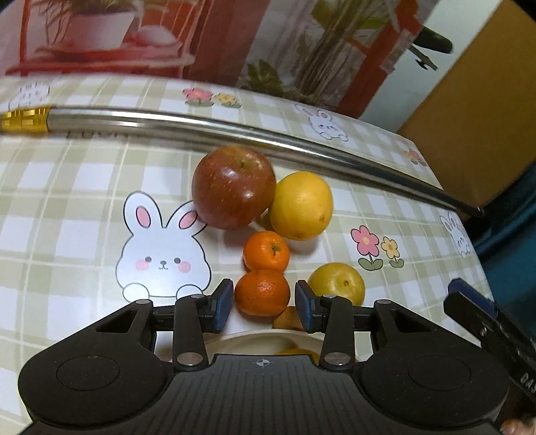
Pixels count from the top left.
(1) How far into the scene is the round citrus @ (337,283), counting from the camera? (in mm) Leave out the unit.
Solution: 159
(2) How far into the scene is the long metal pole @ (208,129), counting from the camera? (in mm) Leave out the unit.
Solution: 220
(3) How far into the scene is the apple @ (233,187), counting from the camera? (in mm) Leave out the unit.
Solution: 159
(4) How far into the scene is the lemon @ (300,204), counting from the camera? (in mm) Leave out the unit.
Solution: 177
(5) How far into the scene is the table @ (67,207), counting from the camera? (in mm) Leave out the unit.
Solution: 150
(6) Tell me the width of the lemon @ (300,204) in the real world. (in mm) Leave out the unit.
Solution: 46
